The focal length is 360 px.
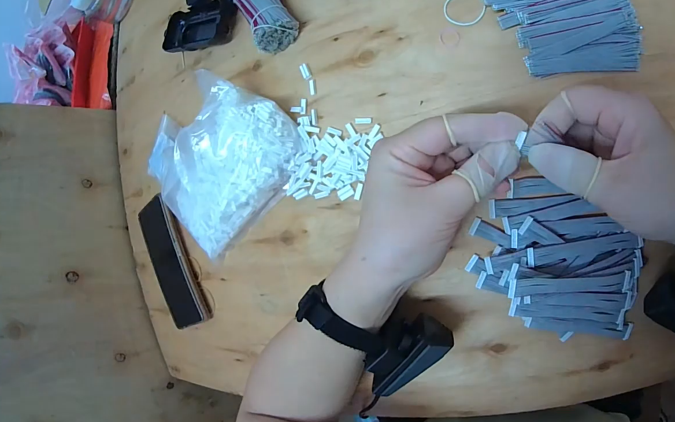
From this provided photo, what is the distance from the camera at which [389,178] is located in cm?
19.0

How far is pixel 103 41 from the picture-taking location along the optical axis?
49.6 centimetres

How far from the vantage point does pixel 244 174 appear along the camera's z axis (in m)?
0.293

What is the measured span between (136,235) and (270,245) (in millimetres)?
282

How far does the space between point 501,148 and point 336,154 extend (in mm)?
145

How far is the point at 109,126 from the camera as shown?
1.582 ft

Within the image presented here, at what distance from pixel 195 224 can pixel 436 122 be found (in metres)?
0.256

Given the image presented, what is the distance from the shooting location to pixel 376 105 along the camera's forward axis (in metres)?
0.270

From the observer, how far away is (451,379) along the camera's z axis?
26.3 cm

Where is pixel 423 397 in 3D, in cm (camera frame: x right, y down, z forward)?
(7.0, 16.6, 27.6)

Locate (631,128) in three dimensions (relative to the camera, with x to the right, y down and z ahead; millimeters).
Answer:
(136, -36, 120)

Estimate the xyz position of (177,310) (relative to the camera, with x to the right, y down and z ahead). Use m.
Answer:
(-0.207, 0.129, 0.412)

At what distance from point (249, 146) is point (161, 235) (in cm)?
20.3

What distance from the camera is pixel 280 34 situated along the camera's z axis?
0.285 meters

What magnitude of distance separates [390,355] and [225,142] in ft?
0.695

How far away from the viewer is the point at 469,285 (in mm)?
250

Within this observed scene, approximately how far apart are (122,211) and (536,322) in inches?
21.85

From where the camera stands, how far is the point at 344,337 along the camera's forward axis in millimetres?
230
